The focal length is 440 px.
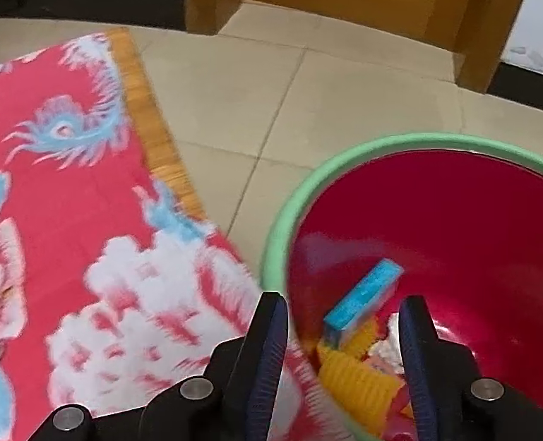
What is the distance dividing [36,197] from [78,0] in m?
1.449

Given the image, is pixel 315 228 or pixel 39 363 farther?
pixel 315 228

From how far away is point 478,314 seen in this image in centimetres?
42.0

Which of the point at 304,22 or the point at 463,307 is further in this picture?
the point at 304,22

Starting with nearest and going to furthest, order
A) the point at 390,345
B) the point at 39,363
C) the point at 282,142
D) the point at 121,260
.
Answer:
the point at 39,363 → the point at 121,260 → the point at 390,345 → the point at 282,142

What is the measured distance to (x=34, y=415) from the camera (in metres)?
0.161

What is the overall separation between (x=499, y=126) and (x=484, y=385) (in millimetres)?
1229

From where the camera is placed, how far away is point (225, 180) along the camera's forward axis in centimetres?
96.8

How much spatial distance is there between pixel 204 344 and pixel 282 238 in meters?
0.084

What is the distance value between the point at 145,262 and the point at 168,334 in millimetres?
39

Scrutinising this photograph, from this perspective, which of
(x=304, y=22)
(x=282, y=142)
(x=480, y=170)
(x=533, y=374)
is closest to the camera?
(x=480, y=170)

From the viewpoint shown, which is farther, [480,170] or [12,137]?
[480,170]

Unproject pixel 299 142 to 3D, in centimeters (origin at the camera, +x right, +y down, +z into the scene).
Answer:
(6.4, -18.6, 103.7)

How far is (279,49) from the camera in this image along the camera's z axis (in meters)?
1.272

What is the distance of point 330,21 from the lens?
4.547 feet

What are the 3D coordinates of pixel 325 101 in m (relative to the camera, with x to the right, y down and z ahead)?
(0.141, -0.317, 1.131)

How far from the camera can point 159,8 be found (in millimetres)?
1285

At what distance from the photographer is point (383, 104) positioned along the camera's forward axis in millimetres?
1130

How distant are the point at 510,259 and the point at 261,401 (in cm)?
33.2

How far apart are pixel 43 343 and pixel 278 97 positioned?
3.409 ft

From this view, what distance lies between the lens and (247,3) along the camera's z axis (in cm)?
144.4

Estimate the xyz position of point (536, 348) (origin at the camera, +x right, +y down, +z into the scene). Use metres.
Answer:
(0.236, 0.123, 0.334)

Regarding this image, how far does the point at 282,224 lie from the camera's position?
9.97 inches
